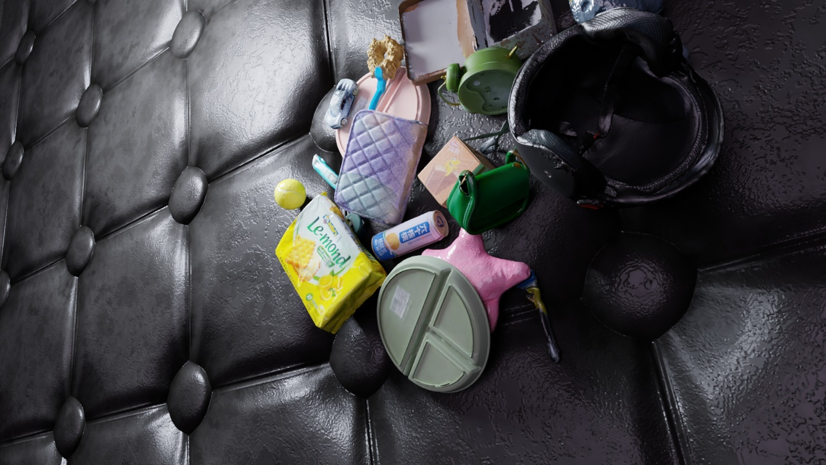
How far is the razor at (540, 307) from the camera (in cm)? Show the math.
Edge pixels: (526, 279), (553, 361)
Physical size parallel to the image plane ≈ 13.2 cm
Size in the image = sqrt((553 - 526)^2 + (361 - 279)^2) = 86 px
Focal length ≈ 590 px
Distance from the camera = focal length * physical size / size in the image = 590 * 13.2 / 86 = 90.6 cm
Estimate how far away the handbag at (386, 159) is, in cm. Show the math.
Edge pixels: (393, 116), (365, 218)
Physical size parallel to the image plane ≈ 19.3 cm
Size in the image = sqrt((393 - 365)^2 + (218 - 116)^2) = 106 px
Distance from the camera = focal length * physical size / size in the image = 590 * 19.3 / 106 = 107.4 cm
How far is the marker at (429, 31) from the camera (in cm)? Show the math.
Edge pixels: (401, 29), (457, 29)
Physical size parallel to the image plane ≈ 10.8 cm
Size in the image = 457 - 401 = 56 px
Distance from the camera = focal length * physical size / size in the image = 590 * 10.8 / 56 = 113.8 cm
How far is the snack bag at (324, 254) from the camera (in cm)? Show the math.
Edge pixels: (295, 218), (360, 306)
Physical size parallel to the image plane ≈ 20.4 cm
Size in the image = sqrt((360 - 295)^2 + (306 - 218)^2) = 109 px
Distance from the camera = focal length * physical size / size in the image = 590 * 20.4 / 109 = 110.4 cm
